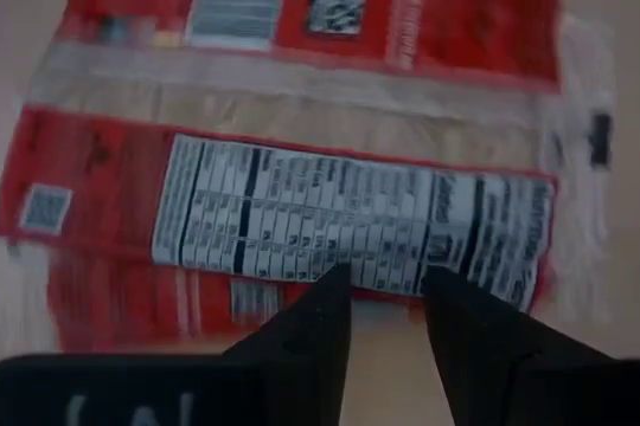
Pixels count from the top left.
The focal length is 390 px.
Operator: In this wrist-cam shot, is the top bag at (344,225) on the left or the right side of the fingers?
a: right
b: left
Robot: b
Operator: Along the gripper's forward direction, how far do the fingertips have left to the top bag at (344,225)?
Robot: 0.7 centimeters.
